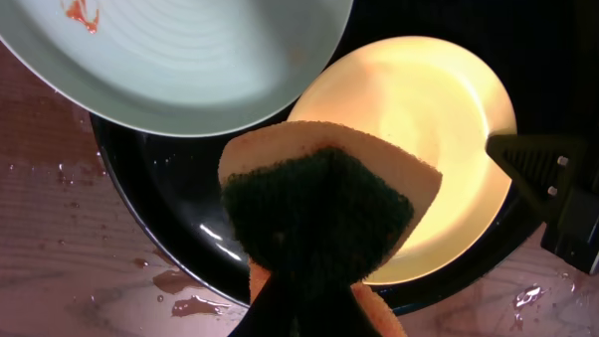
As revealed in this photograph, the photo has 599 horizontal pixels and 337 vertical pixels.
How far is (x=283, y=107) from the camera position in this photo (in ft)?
0.669

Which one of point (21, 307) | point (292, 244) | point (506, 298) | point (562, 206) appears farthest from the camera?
point (506, 298)

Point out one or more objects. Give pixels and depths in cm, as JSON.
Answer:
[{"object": "pale blue-green plate", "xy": [183, 54], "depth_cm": 18.7}]

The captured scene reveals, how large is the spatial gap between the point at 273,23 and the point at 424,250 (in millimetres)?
213

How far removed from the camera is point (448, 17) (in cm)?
22.4

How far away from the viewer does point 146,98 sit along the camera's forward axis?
186mm

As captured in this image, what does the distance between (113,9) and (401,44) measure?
16.9 centimetres

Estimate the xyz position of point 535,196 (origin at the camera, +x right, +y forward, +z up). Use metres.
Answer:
(0.156, 0.209, -0.018)

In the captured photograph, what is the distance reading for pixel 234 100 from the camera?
20.4 centimetres

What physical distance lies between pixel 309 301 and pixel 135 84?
0.167 m

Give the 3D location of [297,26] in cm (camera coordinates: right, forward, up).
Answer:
(-0.1, 19.7, 8.8)

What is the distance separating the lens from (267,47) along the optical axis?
0.650 feet

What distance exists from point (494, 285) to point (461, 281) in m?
0.062

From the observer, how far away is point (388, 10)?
21.6 cm

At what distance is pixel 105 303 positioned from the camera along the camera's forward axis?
25.1 cm

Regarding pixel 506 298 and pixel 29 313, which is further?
pixel 506 298

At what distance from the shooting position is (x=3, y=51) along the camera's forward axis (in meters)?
0.190

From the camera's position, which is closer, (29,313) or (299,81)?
(299,81)
